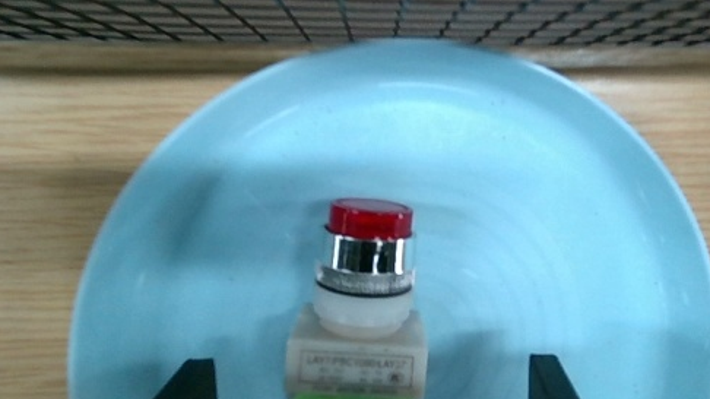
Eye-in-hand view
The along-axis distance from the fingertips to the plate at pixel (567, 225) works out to 0.020 m.
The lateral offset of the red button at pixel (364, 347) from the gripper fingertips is 0.002 m left.
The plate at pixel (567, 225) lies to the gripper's right.
